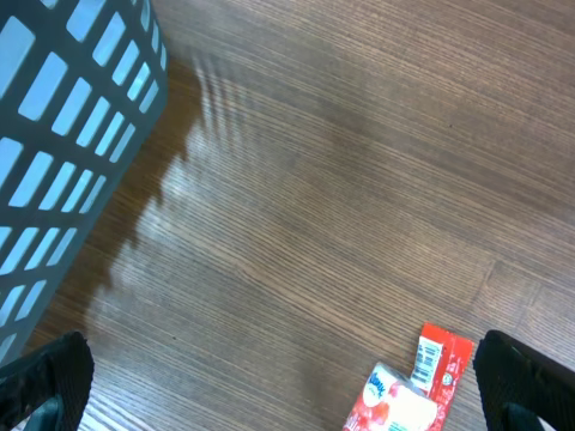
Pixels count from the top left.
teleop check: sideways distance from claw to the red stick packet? Right: 0.110 metres.
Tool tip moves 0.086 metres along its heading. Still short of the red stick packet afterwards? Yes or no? Yes.
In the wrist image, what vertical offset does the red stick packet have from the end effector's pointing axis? Down: 0.133 metres.
